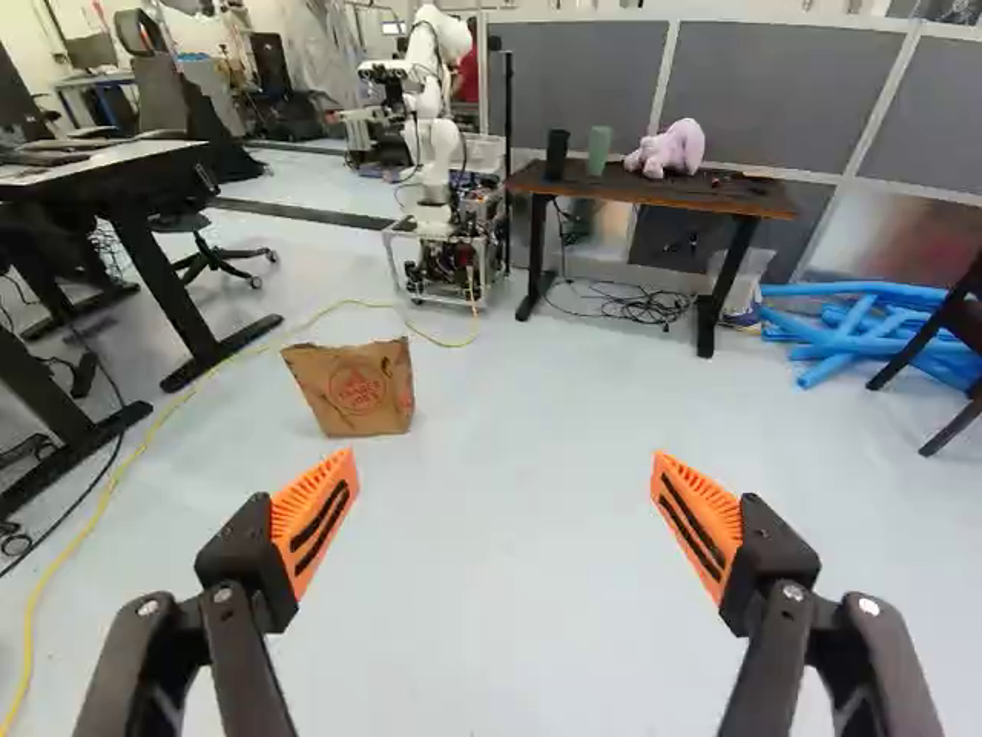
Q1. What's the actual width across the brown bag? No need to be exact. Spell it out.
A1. thirty-five centimetres

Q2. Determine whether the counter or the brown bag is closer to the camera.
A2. the brown bag

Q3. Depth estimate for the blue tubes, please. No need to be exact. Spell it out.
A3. one hundred fifty-five centimetres

